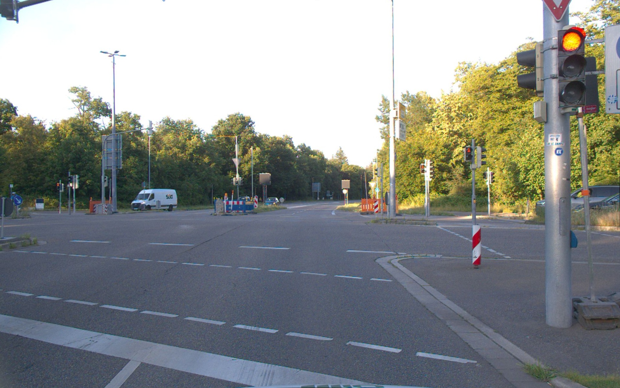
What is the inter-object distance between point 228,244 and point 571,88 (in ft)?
35.6

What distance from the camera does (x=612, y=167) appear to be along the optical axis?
38389 millimetres

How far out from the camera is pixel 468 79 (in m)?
65.7

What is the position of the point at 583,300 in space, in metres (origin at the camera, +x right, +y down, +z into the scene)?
(3.19, 1.24, 6.19)

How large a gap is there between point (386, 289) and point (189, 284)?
325 centimetres

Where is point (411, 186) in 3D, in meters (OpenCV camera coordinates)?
(11.07, -0.47, 60.11)

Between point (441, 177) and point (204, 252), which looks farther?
point (441, 177)

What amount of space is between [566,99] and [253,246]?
32.9 feet

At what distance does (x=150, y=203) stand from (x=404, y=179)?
29379 millimetres

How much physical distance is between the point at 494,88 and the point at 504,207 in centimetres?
1478

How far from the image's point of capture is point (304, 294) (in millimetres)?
7762

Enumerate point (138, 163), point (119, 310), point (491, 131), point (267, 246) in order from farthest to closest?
1. point (138, 163)
2. point (491, 131)
3. point (267, 246)
4. point (119, 310)

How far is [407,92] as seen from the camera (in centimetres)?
7803

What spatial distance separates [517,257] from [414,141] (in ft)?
169

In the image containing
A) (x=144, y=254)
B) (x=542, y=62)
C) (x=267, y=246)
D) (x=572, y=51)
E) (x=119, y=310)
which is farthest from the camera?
(x=267, y=246)

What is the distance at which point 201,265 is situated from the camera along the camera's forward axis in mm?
10811

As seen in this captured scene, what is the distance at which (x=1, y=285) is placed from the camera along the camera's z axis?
8.49m

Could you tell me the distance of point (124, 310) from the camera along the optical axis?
6.76 m

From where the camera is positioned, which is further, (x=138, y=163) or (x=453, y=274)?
(x=138, y=163)

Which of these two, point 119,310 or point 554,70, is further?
point 119,310

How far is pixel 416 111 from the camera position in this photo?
77150 mm

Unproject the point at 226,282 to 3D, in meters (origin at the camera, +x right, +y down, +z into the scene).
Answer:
(-1.49, 1.47, 8.80)

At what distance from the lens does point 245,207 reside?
42817 mm
